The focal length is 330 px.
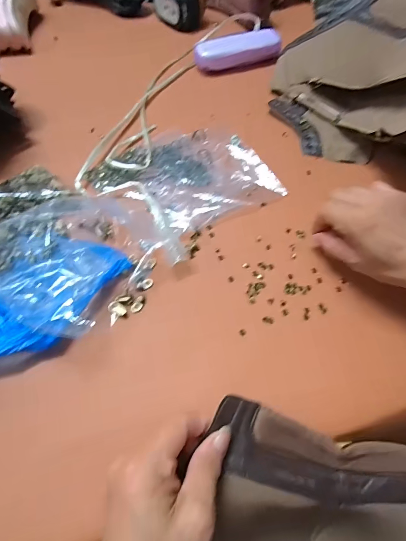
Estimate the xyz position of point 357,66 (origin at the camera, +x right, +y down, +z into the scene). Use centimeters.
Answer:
(19.8, -26.1, 41.9)

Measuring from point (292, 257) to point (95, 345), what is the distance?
212 millimetres

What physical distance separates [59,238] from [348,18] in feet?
1.568

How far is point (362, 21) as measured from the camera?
43.6 centimetres

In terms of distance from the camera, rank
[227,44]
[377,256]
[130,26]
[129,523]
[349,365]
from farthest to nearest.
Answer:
1. [130,26]
2. [227,44]
3. [349,365]
4. [377,256]
5. [129,523]

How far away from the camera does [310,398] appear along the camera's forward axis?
28.5 cm

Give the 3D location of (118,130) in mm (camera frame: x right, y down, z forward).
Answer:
(-114, -188, 439)

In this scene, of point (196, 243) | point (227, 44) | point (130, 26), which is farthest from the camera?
point (130, 26)

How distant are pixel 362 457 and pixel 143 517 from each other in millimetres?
169

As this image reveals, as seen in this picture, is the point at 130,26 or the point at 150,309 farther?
the point at 130,26

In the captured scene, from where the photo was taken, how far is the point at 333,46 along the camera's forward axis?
1.456ft

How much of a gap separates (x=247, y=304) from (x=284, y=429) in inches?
4.50

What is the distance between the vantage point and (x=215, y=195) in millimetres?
381

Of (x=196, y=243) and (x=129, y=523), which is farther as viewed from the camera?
(x=196, y=243)

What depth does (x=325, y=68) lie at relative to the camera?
444 mm

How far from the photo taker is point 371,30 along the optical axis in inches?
16.61

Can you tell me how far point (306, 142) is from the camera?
17.20 inches

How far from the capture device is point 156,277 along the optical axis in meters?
0.326

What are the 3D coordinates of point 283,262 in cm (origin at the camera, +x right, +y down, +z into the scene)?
(8.3, -0.8, 33.8)

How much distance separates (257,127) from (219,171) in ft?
0.353

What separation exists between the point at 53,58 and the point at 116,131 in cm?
27.3

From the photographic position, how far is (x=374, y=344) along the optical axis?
29.8 centimetres

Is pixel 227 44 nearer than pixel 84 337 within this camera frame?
No
